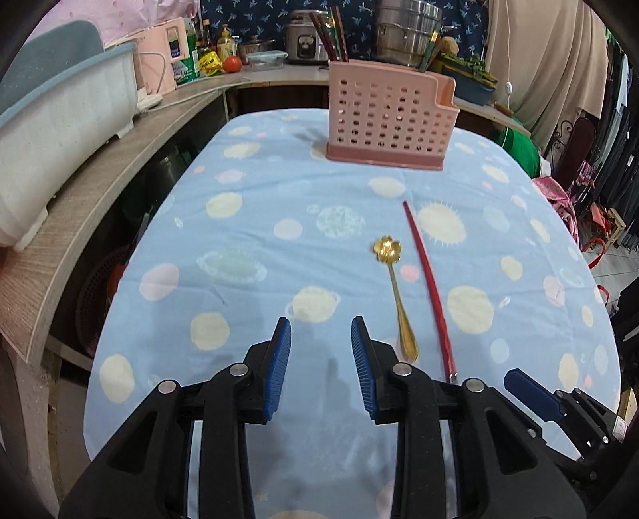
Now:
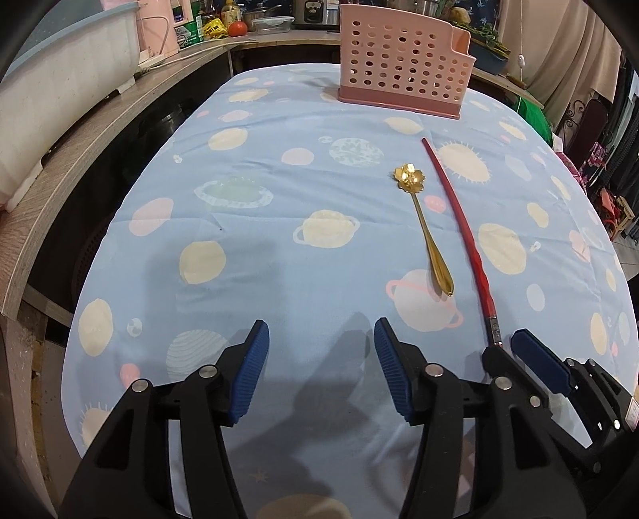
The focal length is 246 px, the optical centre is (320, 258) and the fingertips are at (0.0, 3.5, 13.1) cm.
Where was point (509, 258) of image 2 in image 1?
[475, 318]
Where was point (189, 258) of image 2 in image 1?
[198, 326]
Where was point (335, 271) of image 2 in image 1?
[319, 342]
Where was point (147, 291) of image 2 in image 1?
[163, 352]
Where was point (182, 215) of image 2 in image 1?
[188, 285]
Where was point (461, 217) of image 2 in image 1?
[432, 284]
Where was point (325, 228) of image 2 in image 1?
[311, 304]
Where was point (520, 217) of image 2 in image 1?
[492, 274]
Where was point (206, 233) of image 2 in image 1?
[211, 305]
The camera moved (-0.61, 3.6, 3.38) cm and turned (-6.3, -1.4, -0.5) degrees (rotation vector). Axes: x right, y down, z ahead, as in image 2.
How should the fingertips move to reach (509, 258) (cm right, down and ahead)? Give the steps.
In image 1: (475, 318)
Lens distortion: too large to triangulate
Depth ≈ 15.7 cm
Right of the camera ≈ 15.4 cm
Down from the camera ≈ 0.0 cm
Offset = (right, down, depth) - fingertips = (15.4, 0.0, 15.7) - (0.0, 3.5, 13.1) = (15.4, -3.5, 2.6) cm
Between the fingers? no
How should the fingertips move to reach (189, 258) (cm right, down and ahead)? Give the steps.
In image 1: (198, 326)
Lens distortion: too large to triangulate
Depth ≈ 15.5 cm
Right of the camera ≈ -9.1 cm
Down from the camera ≈ -0.1 cm
Offset = (right, down, depth) - fingertips = (-9.1, -0.1, 15.5) - (0.0, 3.5, 13.1) = (-9.1, -3.6, 2.4) cm
Between the fingers? no
